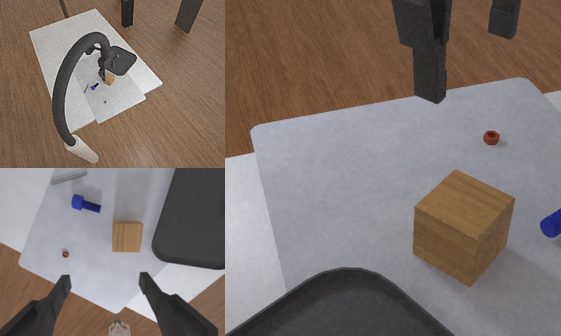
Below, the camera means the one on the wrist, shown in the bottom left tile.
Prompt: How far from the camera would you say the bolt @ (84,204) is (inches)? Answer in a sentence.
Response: The depth of the bolt @ (84,204) is 10.5 in.

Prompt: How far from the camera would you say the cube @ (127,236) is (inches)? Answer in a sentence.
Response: The depth of the cube @ (127,236) is 10.0 in.

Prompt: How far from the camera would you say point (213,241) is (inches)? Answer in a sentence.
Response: The depth of point (213,241) is 12.8 in.

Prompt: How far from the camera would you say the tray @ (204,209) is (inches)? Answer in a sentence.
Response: The depth of the tray @ (204,209) is 11.7 in.

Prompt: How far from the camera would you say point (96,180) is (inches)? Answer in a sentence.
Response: The depth of point (96,180) is 10.7 in.

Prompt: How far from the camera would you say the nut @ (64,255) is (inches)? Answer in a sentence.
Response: The depth of the nut @ (64,255) is 13.0 in.

